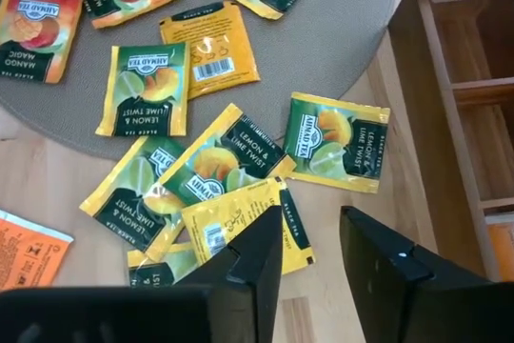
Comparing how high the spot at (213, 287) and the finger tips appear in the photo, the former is lower.
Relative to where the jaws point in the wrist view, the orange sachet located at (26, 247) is 6.5 cm down.
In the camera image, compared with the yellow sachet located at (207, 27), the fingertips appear lower.
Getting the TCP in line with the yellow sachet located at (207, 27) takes 7.4 cm to the left and 7.6 cm up.
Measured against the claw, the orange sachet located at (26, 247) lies left.
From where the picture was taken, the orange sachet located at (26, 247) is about 20.7 cm away.
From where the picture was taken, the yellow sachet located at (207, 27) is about 24.6 cm away.
